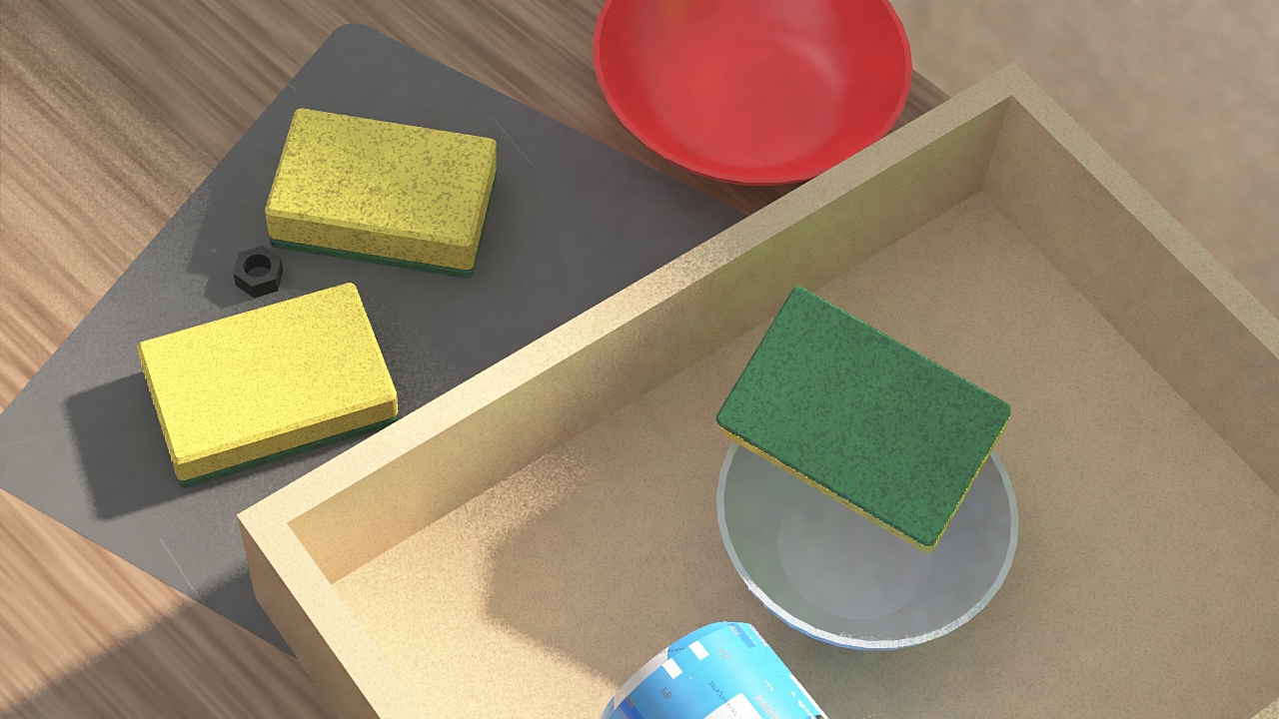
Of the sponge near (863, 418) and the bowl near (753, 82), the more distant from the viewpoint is the bowl.
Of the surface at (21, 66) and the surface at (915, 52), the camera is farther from the surface at (915, 52).
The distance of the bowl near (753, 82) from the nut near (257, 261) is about 25.4 cm.
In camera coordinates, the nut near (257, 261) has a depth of 95.8 cm.
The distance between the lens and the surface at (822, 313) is 84.7 cm.
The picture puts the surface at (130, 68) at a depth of 101.7 cm.
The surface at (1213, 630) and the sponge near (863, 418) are 18.4 cm apart.
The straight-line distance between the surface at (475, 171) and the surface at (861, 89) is 19.4 cm.
